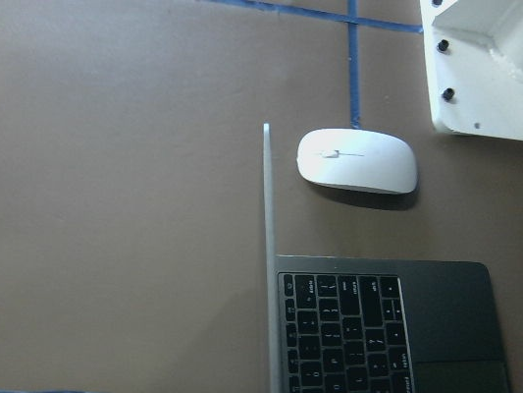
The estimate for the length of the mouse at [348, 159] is 4.4 inches.
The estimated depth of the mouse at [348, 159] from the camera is 16.0 inches.
